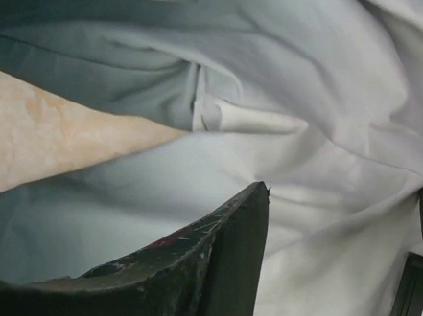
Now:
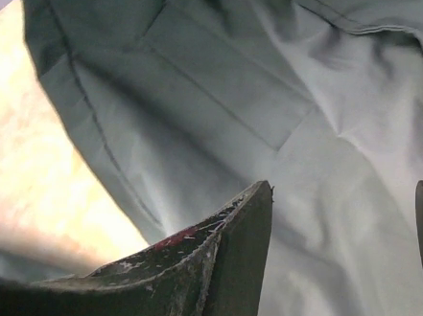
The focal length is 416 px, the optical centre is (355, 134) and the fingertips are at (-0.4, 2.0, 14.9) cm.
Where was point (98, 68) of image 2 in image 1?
[14, 25]
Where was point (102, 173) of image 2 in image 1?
[66, 76]
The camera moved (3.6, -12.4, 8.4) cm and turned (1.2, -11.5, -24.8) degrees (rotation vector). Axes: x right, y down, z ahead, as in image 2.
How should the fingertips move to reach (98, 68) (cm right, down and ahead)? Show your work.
Match in image 1: (14, 25)
Lens distortion: small
With the camera's turn undone = (14, 25) rotated by (-1.2, 11.5, 24.8) degrees = (198, -55)
Disparity in y = -55 − 68 = -123 px
Pixels from centre = -55 − 134 = -189 px
Depth = (focal length × move down − pixels from centre × move ahead) ÷ disparity = (416 × (-12.4) − (-189) × 8.4) ÷ (-123) = (-5158.4 − (-1587.6)) ÷ (-123) = -3570.8 ÷ (-123) = 29.0 cm
Right of the camera ≈ -18.1 cm
Down from the camera ≈ -4.6 cm
Offset = (right, down, depth) − fingertips = (-18.1, -4.6, 29.0) − (-0.4, 2.0, 14.9) = (-17.7, -6.6, 14.1) cm
If I closed now, would that point be between the fingertips? no
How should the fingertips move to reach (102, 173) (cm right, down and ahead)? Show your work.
Match in image 1: (66, 76)
Lens distortion: small
With the camera's turn undone = (66, 76) rotated by (-1.2, 11.5, 24.8) degrees = (217, 3)
Disparity in y = 3 − 173 = -170 px
Pixels from centre = 3 − 134 = -131 px
Depth = (focal length × move down − pixels from centre × move ahead) ÷ disparity = (416 × (-12.4) − (-131) × 8.4) ÷ (-170) = (-5158.4 − (-1100.4)) ÷ (-170) = -4058 ÷ (-170) = 23.9 cm
Right of the camera ≈ -14.7 cm
Down from the camera ≈ 2.3 cm
Offset = (right, down, depth) − fingertips = (-14.7, 2.3, 23.9) − (-0.4, 2.0, 14.9) = (-14.3, 0.3, 9.0) cm
If I closed now, would that point be between the fingertips? no
